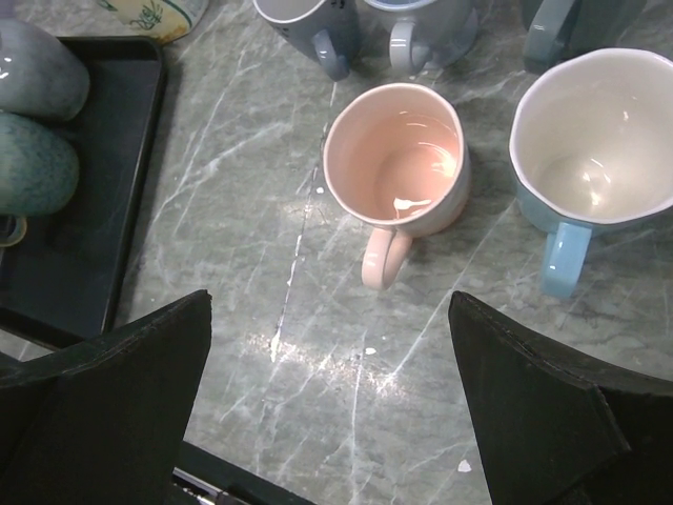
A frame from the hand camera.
1. Would pulling the handle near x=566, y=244 toward the mug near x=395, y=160 mean dragging it to the left in the image? Answer in JSON.
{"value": "yes"}
2. If the robot shifts sideways to the camera's right, does it go toward or away from the handle? Answer in JSON.
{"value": "toward"}
3. If a torch held at the camera lights two identical objects, which ends up lit more weakly, the mug or the handle? Answer in JSON.
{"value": "the mug"}
4. After exchanging the positions of the mug and the handle, would the camera see the handle as the nearer of the two? Answer in JSON.
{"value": "no"}
5. Which side of the mug do I put my fingers on to slide it farther from the gripper, left or right, in the camera view? Answer in JSON.
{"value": "left"}
